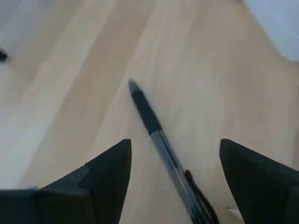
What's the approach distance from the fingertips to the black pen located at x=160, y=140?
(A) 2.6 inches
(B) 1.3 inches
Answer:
B
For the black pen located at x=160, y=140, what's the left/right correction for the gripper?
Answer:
Left: 0.4 inches.
